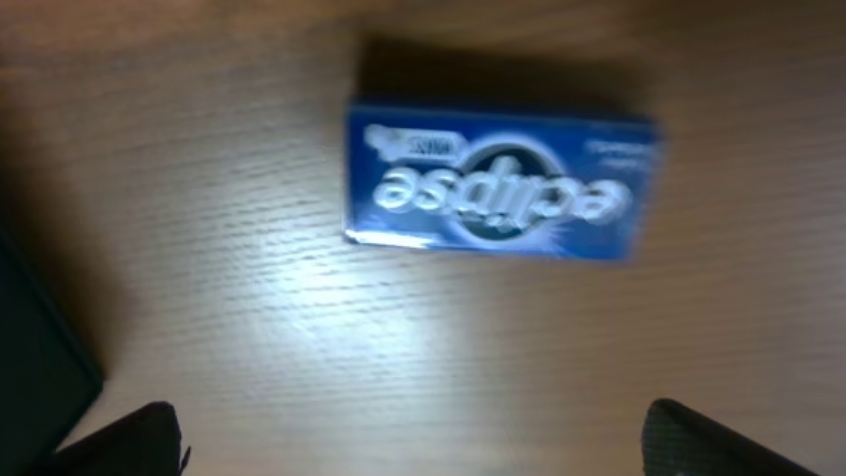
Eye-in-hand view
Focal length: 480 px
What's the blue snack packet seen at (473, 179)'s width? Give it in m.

0.04 m

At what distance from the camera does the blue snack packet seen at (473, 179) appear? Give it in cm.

12 cm

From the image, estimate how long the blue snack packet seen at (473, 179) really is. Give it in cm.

7 cm

